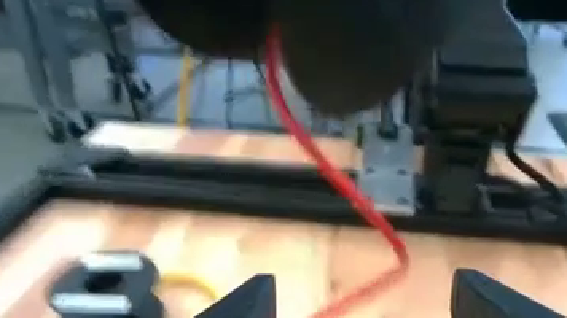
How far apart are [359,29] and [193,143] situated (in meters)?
0.528

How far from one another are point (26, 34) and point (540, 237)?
227.6cm

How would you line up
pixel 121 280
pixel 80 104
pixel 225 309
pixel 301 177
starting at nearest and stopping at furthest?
pixel 225 309, pixel 121 280, pixel 301 177, pixel 80 104

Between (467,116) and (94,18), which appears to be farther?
(94,18)

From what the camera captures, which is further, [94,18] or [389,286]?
[94,18]

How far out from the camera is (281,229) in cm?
43.8

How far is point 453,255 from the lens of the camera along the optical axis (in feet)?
1.314

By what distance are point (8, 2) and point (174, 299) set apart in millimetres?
2188

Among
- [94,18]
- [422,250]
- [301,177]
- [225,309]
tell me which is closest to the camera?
[225,309]

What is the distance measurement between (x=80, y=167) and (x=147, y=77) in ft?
8.164

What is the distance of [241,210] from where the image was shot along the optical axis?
17.99 inches

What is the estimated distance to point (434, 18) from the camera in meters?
0.090

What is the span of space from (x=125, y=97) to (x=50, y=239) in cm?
249.5

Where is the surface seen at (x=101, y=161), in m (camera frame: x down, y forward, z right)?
(0.004, 0.509, -0.174)

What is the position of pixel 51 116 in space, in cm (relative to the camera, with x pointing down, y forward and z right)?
(-18.1, 239.0, -102.4)

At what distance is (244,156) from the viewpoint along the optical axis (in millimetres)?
561

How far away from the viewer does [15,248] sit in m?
0.421

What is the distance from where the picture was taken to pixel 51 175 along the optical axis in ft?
1.605

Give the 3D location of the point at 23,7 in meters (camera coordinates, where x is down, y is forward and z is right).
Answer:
(-0.593, 2.169, -1.023)

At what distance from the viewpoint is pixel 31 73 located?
230.6cm

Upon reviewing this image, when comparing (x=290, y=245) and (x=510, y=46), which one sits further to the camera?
(x=290, y=245)

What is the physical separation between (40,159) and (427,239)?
2128 millimetres

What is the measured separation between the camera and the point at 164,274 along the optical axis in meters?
0.386
